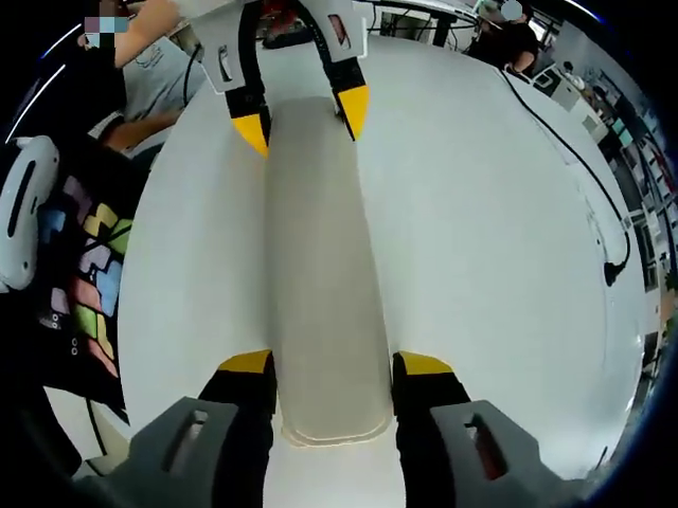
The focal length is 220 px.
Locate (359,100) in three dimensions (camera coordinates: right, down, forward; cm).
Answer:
(1.6, -10.7, 12.9)

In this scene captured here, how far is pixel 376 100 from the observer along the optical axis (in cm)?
19.5

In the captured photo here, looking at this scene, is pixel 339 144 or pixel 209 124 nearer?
pixel 339 144

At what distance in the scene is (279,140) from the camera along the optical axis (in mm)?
139

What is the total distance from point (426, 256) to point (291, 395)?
115 millimetres

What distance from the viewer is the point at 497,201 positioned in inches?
6.13

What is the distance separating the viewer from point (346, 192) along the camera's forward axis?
0.122m

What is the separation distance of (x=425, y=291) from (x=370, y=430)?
0.291ft

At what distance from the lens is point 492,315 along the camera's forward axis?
4.95 inches

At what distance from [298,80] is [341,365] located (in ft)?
0.958

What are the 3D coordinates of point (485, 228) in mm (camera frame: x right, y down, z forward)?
(118, -20, 147)

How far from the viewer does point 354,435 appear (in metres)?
0.078

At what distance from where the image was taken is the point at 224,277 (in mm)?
134

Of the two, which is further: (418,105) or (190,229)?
(418,105)

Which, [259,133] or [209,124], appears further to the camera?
[209,124]

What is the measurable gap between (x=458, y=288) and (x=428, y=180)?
86 mm

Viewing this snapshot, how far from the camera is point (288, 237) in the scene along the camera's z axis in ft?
0.362
